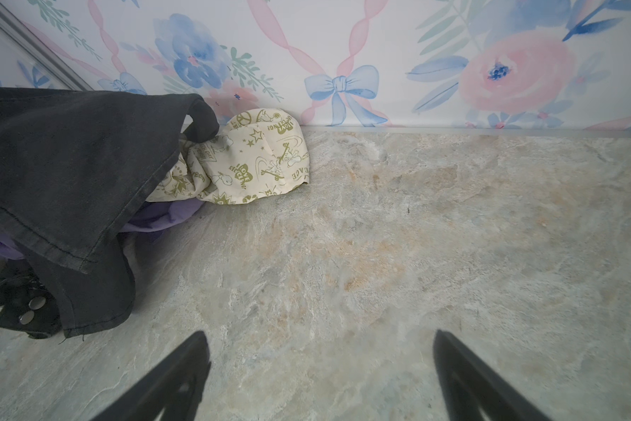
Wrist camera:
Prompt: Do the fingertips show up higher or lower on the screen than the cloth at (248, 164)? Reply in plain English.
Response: The fingertips are lower in the photo.

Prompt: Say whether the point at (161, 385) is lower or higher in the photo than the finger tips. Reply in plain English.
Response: In the photo, the point at (161, 385) appears lower than the finger tips.

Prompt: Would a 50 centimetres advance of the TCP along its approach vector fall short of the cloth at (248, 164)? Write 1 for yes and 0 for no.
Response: 0

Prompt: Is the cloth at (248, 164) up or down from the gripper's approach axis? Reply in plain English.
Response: You'd move down.

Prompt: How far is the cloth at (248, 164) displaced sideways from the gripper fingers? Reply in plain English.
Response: From here, 13.4 centimetres to the left.

